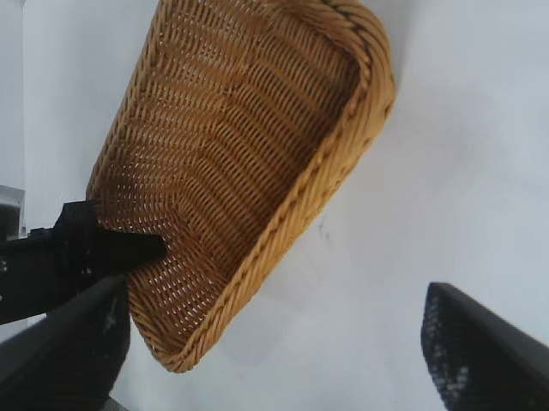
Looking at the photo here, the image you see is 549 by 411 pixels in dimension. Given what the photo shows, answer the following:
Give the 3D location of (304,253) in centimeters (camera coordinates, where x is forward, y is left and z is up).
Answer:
(33.8, -2.1, -4.4)

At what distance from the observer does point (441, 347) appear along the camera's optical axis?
109mm

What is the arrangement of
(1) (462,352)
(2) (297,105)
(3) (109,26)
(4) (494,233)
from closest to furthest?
(1) (462,352) < (4) (494,233) < (2) (297,105) < (3) (109,26)

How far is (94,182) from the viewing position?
37.1 cm

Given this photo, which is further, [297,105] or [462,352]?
[297,105]

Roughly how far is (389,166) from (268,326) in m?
0.164

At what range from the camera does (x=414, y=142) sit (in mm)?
285

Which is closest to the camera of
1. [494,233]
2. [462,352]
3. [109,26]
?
[462,352]

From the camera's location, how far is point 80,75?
0.541m

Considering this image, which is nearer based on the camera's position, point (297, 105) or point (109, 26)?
point (297, 105)

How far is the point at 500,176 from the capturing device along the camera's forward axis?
0.254 m

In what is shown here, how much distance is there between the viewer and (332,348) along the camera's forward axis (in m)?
0.323

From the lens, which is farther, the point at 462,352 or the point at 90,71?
the point at 90,71

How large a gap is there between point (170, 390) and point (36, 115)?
41.7cm

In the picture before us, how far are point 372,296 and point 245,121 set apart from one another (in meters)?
0.173

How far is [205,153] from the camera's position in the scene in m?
0.397

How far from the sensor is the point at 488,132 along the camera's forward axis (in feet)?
0.846

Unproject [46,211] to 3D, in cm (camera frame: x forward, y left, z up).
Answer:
(59.7, 31.0, -2.1)

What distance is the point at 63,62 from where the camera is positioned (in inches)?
22.26

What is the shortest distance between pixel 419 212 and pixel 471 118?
2.56 inches

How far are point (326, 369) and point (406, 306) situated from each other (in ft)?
0.270

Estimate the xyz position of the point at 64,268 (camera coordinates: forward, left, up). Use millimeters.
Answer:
(314, 150, -51)

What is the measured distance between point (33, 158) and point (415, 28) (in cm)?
54.6
